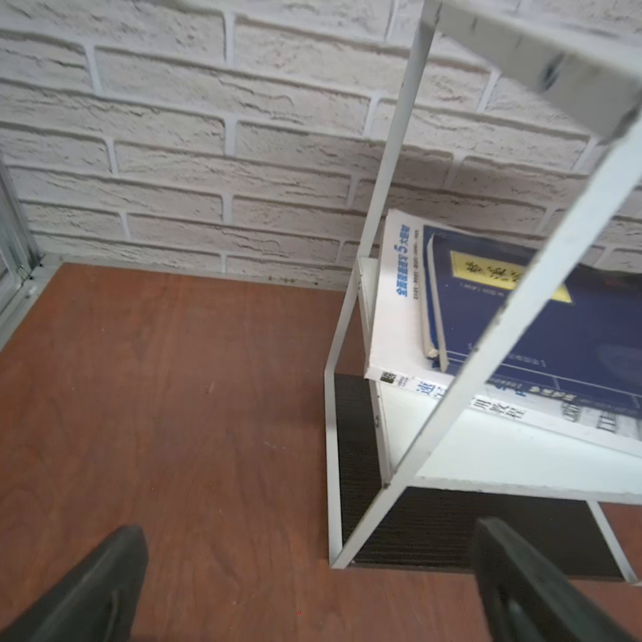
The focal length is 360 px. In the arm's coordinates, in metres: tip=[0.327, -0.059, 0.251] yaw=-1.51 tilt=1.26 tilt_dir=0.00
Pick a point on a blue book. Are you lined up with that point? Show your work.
Blue book: at (585, 345)
Spot straight below the gripper: below the picture
Error right in the picture ≈ 0.194 m
Error up in the picture ≈ 0.131 m
Picture right, in the arm's axes = (cos(yaw), sin(yaw)) = (cos(-1.51), sin(-1.51)) = (0.061, -0.998)
Picture up, in the arm's axes = (-sin(yaw), cos(yaw)) = (0.998, 0.061)
Move = error right * picture right + error up * picture up = 0.194 * (0.061, -0.998) + 0.131 * (0.998, 0.061) = (0.143, -0.186) m
New position = tip + move = (0.327, -0.059) + (0.143, -0.186) = (0.470, -0.245) m
Length of the move = sqrt(0.143^2 + (-0.186)^2) = 0.235 m
Lined up (within 0.02 m)? 0.235 >= 0.02, so no
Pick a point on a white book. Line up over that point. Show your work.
White book: at (400, 312)
Spot straight below the gripper: below the picture
Error right in the picture ≈ 0.075 m
Error up in the picture ≈ 0.159 m
Picture right, in the arm's axes = (cos(yaw), sin(yaw)) = (cos(-1.51), sin(-1.51)) = (0.061, -0.998)
Picture up, in the arm's axes = (-sin(yaw), cos(yaw)) = (0.998, 0.061)
Move = error right * picture right + error up * picture up = 0.075 * (0.061, -0.998) + 0.159 * (0.998, 0.061) = (0.163, -0.065) m
New position = tip + move = (0.327, -0.059) + (0.163, -0.065) = (0.490, -0.124) m
Length of the move = sqrt(0.163^2 + (-0.065)^2) = 0.175 m
Lined up before moving (within 0.02 m)? 0.175 >= 0.02, so no
